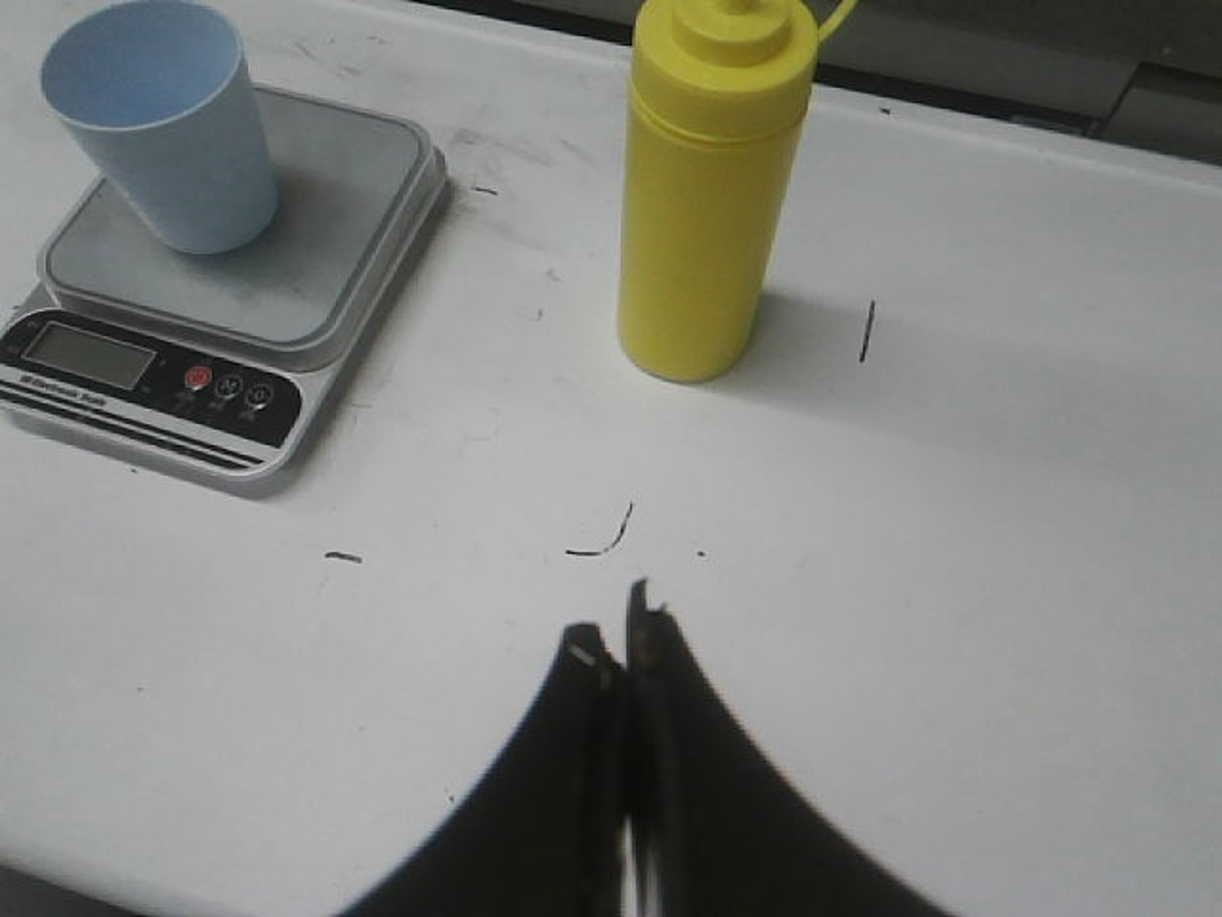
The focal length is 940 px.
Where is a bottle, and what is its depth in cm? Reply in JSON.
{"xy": [707, 197], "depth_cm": 33.3}
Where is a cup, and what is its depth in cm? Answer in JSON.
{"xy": [163, 125], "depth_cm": 34.4}
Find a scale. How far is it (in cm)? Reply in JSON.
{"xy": [289, 308], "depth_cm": 41.0}
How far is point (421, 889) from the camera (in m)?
0.06
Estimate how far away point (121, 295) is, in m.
0.41
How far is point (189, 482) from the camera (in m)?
0.41
